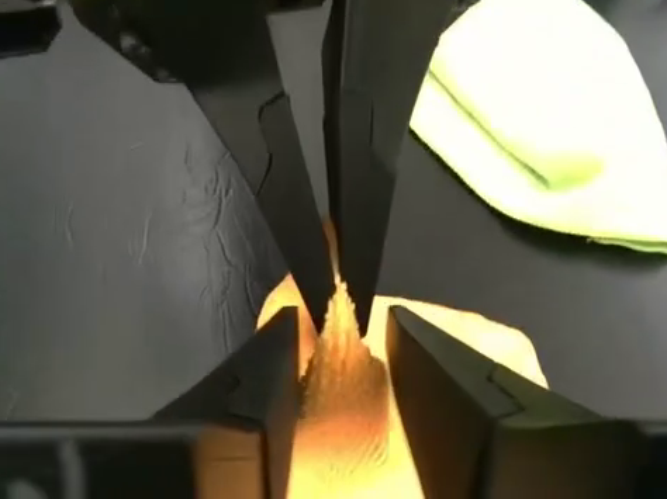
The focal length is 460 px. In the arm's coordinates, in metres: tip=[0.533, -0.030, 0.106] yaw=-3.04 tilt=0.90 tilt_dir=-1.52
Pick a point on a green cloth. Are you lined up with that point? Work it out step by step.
Green cloth: at (535, 118)
Going straight down, the gripper lands at: (345, 329)
Offset right in the image ~ 0.118 m
Offset up in the image ~ 0.147 m
Image right, in the arm's axes = (cos(yaw), sin(yaw)) = (cos(-3.04), sin(-3.04)) = (-0.995, -0.101)
Image up, in the arm's axes = (-sin(yaw), cos(yaw)) = (0.101, -0.995)
Move = offset right * image right + offset up * image up = 0.118 * (-0.995, -0.101) + 0.147 * (0.101, -0.995) = (-0.103, -0.158) m
Goal = tip + move = (0.533, -0.030) + (-0.103, -0.158) = (0.430, -0.188) m
Length of the move = sqrt((-0.103)**2 + (-0.158)**2) = 0.189 m
Lined up (within 0.02 m)? 0.189 >= 0.02, so no
